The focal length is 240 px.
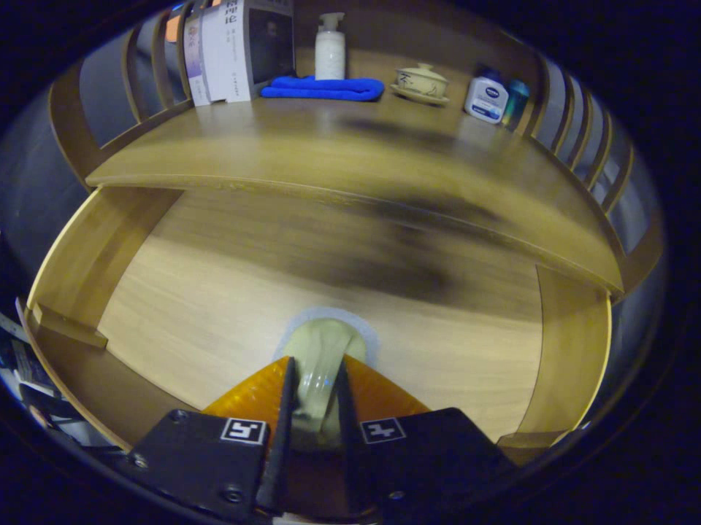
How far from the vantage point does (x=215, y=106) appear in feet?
0.639

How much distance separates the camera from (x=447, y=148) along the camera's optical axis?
145 millimetres

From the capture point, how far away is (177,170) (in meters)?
0.103

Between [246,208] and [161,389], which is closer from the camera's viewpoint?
[161,389]

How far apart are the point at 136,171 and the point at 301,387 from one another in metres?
0.206

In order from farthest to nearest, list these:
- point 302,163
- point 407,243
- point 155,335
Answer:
1. point 407,243
2. point 155,335
3. point 302,163

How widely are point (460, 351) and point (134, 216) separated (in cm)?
35.8

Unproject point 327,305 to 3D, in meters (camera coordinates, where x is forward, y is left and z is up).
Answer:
(0.184, 0.018, -0.039)

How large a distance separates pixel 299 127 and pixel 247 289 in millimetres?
154

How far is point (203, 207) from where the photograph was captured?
23.3cm

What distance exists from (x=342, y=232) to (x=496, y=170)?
0.519ft

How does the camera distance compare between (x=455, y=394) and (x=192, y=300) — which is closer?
(x=455, y=394)

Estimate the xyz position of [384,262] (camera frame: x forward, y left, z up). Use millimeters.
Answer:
(213, -31, 0)

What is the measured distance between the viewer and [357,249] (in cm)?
21.9

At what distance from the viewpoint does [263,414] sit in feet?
0.224

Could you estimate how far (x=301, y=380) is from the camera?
11.2 cm

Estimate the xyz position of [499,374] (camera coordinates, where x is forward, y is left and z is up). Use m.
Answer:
(0.158, -0.142, -0.115)

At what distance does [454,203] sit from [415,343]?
12.6 cm

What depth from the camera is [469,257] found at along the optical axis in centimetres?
22.8

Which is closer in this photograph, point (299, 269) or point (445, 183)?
point (445, 183)

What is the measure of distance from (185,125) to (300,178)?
0.193m

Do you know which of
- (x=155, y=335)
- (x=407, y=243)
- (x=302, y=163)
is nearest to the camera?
(x=302, y=163)

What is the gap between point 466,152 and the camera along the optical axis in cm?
14.8
